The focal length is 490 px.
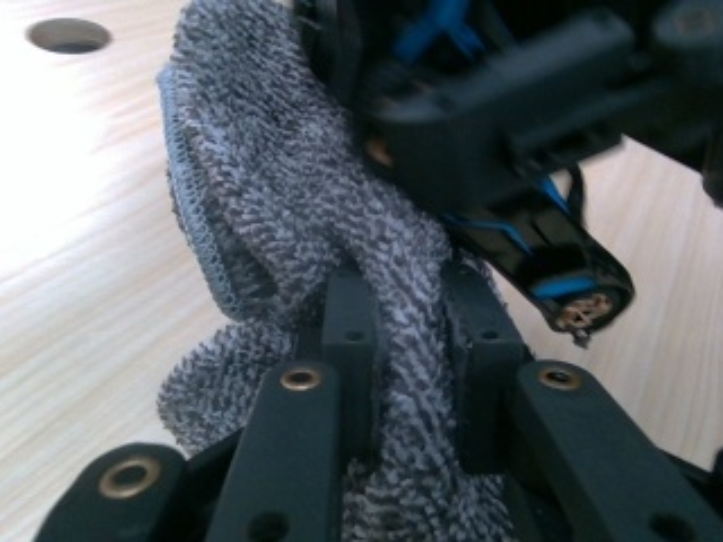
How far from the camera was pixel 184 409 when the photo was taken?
108 millimetres

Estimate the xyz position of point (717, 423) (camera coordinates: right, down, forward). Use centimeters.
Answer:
(16.9, 7.2, 23.3)

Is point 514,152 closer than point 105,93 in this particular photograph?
Yes

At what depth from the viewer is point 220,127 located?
0.100 metres

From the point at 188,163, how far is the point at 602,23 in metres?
0.084

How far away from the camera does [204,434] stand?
0.108 metres

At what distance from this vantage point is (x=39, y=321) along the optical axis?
0.629 ft

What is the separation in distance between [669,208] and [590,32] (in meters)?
0.331

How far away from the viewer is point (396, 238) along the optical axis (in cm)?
9.2

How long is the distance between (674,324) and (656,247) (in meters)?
0.064

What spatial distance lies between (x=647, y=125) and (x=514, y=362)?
0.043 metres

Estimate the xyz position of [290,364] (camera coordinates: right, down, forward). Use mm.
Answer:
(-11, 14, 73)

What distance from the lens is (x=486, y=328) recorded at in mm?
79

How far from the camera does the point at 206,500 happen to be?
0.216 feet

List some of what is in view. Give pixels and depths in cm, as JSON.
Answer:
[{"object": "cloth", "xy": [328, 260], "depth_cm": 9.7}, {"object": "car", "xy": [552, 263], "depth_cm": 12.5}]

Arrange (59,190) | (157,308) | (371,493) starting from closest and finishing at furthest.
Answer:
(371,493) < (157,308) < (59,190)

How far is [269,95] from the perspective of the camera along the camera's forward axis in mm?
104

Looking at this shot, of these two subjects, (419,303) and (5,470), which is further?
(5,470)
